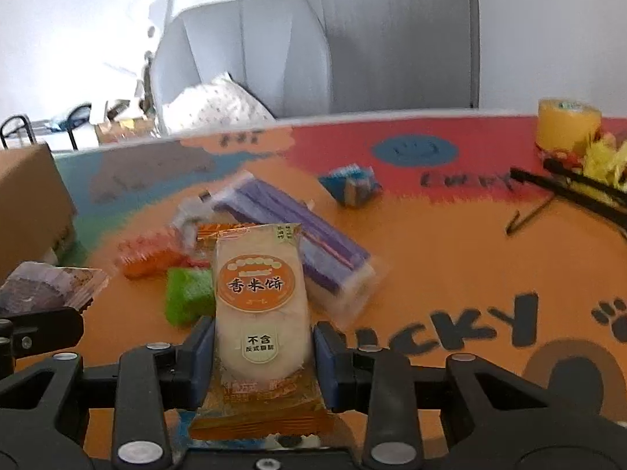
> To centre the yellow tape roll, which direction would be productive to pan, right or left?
right
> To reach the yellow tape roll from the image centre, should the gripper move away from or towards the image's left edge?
away from
